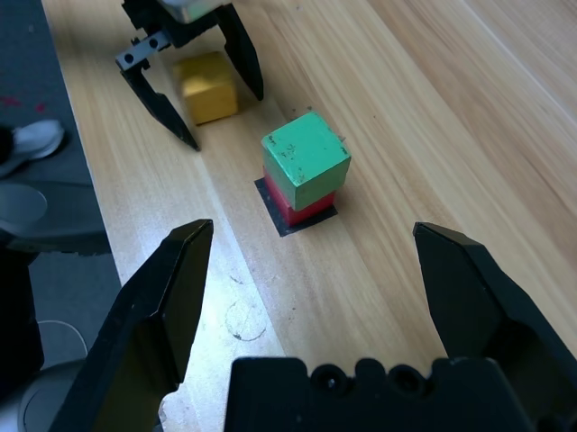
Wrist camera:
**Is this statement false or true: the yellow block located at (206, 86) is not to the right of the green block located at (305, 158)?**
true

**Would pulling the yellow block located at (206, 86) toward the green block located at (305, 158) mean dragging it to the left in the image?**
no

